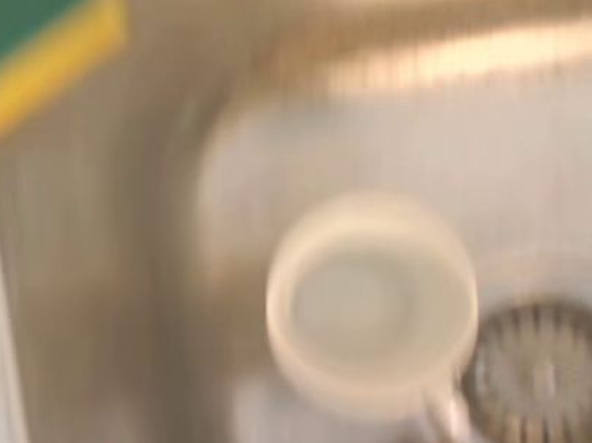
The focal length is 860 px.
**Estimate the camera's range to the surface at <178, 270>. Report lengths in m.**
It's about 0.416 m away.

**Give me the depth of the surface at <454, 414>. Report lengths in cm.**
Its depth is about 41.3 cm.

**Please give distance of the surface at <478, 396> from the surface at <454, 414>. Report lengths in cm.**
I'd say 1.5 cm.

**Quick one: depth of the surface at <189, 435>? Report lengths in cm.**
That's 41.2 cm.

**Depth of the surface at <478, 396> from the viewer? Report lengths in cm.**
The camera is 41.4 cm from the surface at <478, 396>.

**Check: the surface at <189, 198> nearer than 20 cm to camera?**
No.

